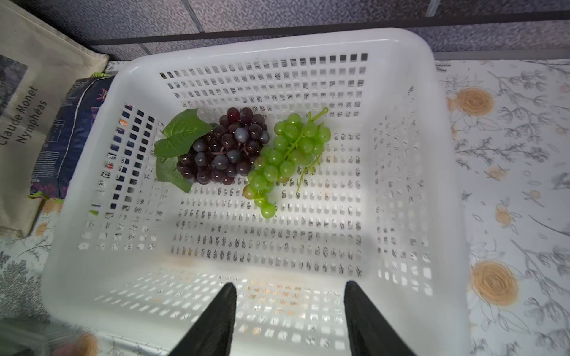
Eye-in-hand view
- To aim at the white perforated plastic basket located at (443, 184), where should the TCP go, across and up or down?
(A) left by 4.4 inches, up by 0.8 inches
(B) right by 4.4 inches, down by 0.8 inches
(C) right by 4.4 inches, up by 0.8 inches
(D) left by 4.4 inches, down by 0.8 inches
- C
